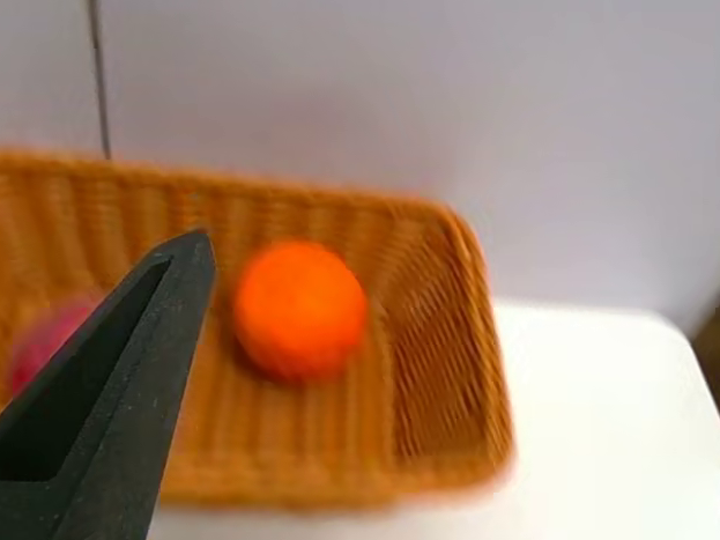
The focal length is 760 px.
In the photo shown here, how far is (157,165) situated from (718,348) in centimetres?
156.3

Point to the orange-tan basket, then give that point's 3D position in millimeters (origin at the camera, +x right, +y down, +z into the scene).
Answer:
(373, 443), at (9, 98, 423)

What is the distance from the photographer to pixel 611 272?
516 mm

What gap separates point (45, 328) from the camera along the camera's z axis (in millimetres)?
352

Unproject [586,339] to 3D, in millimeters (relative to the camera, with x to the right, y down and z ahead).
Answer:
(160, 49, 517)

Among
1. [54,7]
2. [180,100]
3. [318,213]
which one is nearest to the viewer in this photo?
[54,7]

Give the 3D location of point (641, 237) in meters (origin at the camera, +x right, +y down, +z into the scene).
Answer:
(0.191, -0.022, 0.495)

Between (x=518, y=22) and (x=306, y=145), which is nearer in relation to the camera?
(x=518, y=22)

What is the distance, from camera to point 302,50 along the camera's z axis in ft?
1.265

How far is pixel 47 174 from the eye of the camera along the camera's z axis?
1.388ft

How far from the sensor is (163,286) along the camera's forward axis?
113mm

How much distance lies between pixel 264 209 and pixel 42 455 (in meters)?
0.357

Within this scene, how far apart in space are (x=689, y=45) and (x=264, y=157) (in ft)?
0.788

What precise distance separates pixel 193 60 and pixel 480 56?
14.6 centimetres

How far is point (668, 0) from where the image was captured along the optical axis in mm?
367

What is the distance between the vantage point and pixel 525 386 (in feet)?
1.568

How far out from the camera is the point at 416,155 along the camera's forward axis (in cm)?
43.9

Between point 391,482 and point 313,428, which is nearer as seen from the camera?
point 391,482
